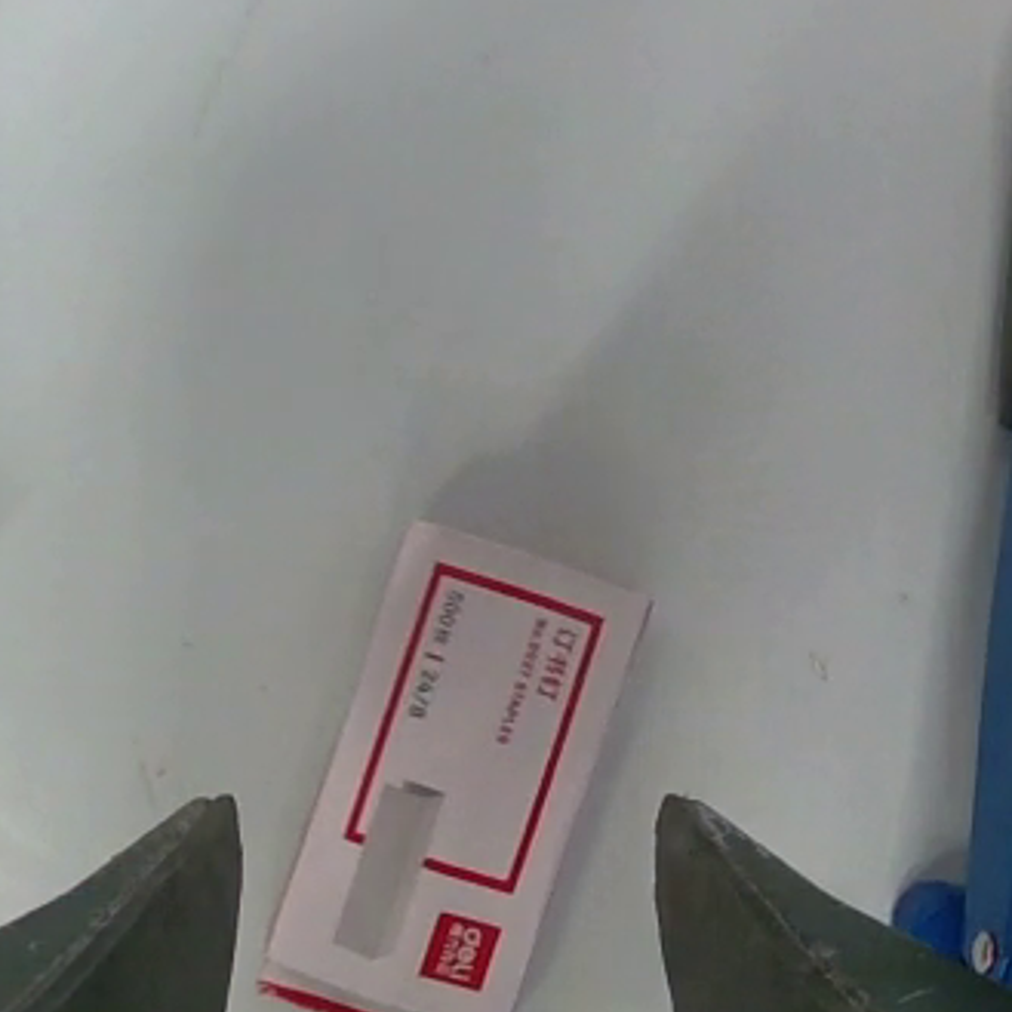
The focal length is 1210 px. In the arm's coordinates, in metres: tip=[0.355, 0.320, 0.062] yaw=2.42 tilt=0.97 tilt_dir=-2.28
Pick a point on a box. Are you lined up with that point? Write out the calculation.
Box: pixel (496, 659)
Where the gripper would land, going straight down: (450, 820)
Offset right in the picture ≈ 0.006 m
Offset up in the picture ≈ 0.023 m
Picture right, in the arm's axes = (cos(yaw), sin(yaw)) = (cos(2.42), sin(2.42)) = (-0.751, 0.661)
Picture up, in the arm's axes = (-sin(yaw), cos(yaw)) = (-0.661, -0.751)
Move = offset right · picture right + offset up · picture up = 0.006 · (-0.751, 0.661) + 0.023 · (-0.661, -0.751) = (-0.020, -0.013) m
Goal = tip + move = (0.355, 0.320) + (-0.020, -0.013) = (0.335, 0.307) m
Length of the move = √((-0.020)² + (-0.013)²) = 0.024 m
Lined up (within 0.02 m)? 0.024 ≥ 0.02, so no
